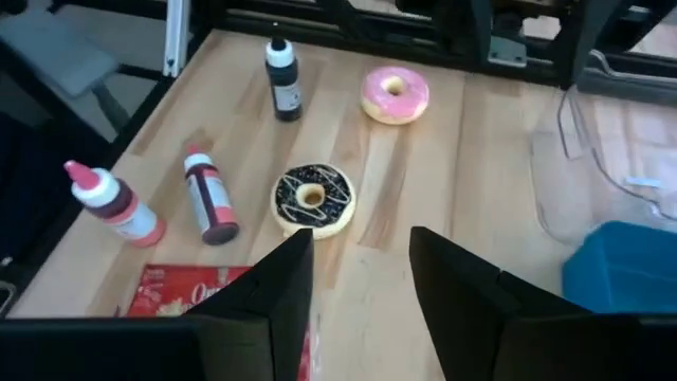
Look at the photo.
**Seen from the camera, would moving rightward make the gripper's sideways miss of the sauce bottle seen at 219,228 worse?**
Yes

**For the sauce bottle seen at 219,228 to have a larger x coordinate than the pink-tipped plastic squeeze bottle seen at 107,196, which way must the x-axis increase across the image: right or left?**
Right

